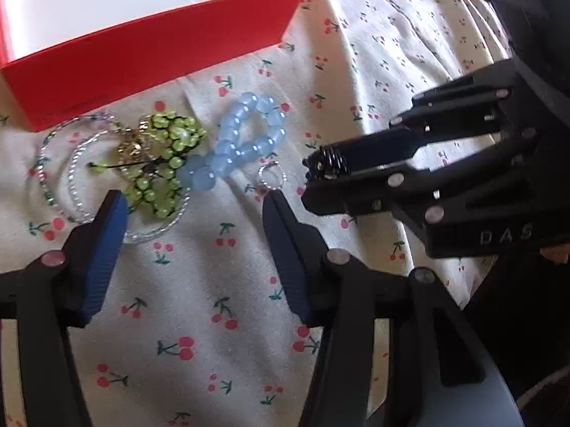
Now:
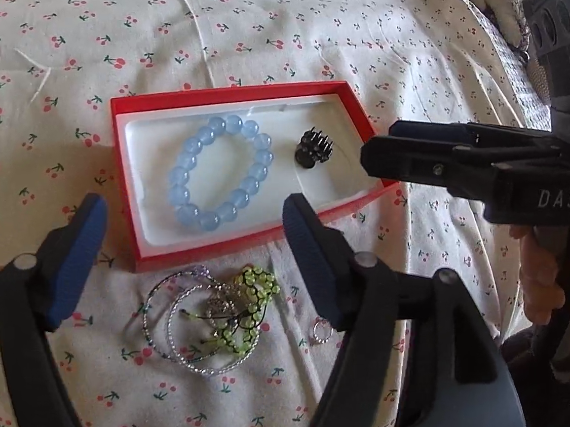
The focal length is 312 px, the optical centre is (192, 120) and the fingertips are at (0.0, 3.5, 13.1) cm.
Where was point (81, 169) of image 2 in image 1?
out of view
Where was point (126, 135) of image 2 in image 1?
out of view
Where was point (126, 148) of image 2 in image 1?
[3, 1]
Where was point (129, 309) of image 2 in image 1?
[26, 166]
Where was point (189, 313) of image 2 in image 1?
[97, 165]
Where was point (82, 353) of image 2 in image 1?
out of view
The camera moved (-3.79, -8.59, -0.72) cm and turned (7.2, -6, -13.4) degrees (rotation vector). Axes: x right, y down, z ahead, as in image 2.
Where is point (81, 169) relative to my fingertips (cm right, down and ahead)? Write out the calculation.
In image 1: out of view, so can't triangulate
Depth ≈ 19.1 cm
Right of the camera ≈ -7.2 cm
Down from the camera ≈ 3.2 cm
Offset = (right, down, depth) - fingertips = (-7.2, 3.2, 19.1) - (0.0, 3.5, 13.1) = (-7.2, -0.3, 6.0) cm
Would the fingertips close on that exact spot? no
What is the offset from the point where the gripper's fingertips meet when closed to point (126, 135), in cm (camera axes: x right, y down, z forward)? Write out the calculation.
In image 1: out of view, so can't triangulate
Depth ≈ 17.8 cm
Right of the camera = (x - centre x) * depth / focal length = (126 - 192) * 17.8 / 312 = -3.8 cm
Down from the camera = (y - centre y) * depth / focal length = (135 - 120) * 17.8 / 312 = 0.9 cm
Offset = (right, down, depth) - fingertips = (-3.8, 0.9, 17.8) - (0.0, 3.5, 13.1) = (-3.8, -2.6, 4.7) cm
Would the fingertips close on that exact spot? no
